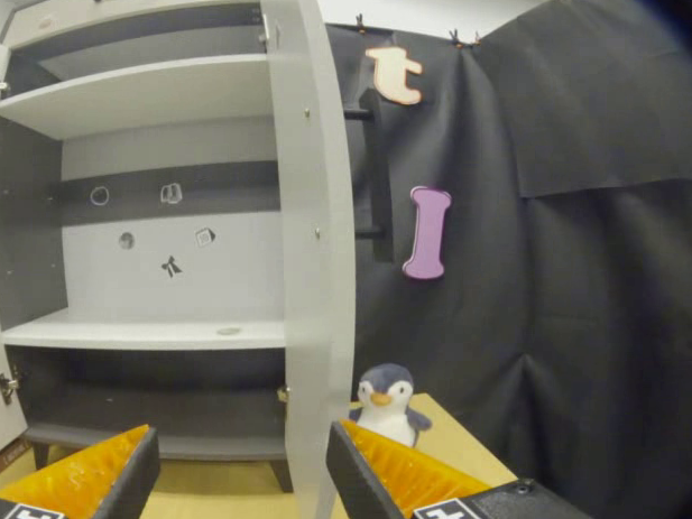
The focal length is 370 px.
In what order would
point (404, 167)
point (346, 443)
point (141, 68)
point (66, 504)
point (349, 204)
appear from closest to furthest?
point (66, 504) < point (346, 443) < point (349, 204) < point (141, 68) < point (404, 167)

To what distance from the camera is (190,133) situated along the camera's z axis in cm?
65.7

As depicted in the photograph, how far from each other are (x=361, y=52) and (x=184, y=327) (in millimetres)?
1074

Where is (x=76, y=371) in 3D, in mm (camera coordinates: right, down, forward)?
(-595, 291, 609)

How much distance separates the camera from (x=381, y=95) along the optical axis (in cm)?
100.8

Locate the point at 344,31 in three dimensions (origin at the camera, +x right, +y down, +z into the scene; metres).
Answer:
(0.076, -0.863, 0.991)

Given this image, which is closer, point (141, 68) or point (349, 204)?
point (349, 204)

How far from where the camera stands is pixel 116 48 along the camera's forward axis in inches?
18.22

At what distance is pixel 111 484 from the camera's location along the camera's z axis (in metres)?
0.08

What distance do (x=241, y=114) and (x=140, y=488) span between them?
0.72 metres

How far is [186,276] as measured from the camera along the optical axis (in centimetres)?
68.0

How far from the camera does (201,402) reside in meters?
0.62

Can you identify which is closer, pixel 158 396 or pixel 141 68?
pixel 141 68

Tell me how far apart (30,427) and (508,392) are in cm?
142.2

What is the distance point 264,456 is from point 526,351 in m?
1.05

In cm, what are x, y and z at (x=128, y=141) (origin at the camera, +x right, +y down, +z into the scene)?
(-43.8, -30.2, 62.8)

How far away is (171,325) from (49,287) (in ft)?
1.00

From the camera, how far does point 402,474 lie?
0.342 ft

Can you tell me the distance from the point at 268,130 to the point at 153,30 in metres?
0.33

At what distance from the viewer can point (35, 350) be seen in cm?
44.9

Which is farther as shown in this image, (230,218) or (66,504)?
(230,218)

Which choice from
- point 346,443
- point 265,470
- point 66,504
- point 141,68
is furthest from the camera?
point 265,470

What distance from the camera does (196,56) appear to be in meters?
0.57
